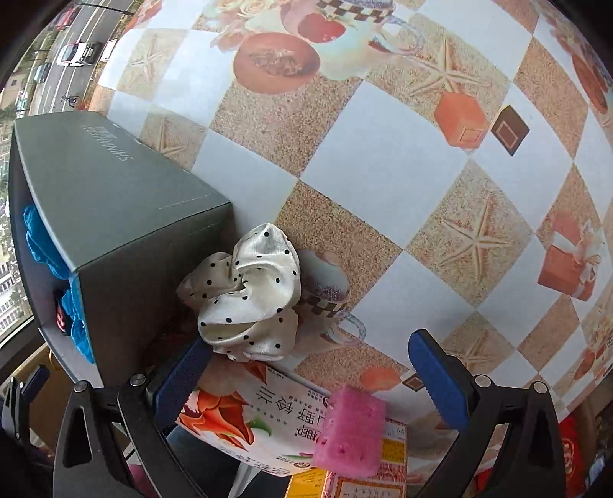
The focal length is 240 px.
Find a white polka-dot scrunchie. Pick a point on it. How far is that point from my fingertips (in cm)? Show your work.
Where the fingertips would meet: at (311, 327), depth ~ 12.9 cm
White polka-dot scrunchie: at (249, 295), depth ~ 10.6 cm
Forward = object depth - fingertip depth = 10.6 - 12.9 = -2.3 cm
Right of the fingertips ~ -2.9 cm
Down from the fingertips ~ -2.1 cm
Total distance = sqrt(forward**2 + right**2 + down**2) = sqrt((-2.3)**2 + (-2.9)**2 + (-2.1)**2) = 4.3 cm
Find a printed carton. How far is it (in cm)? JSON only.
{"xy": [245, 417], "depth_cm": 12.7}
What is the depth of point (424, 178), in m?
0.103
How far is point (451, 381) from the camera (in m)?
0.068
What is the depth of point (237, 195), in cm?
12.9
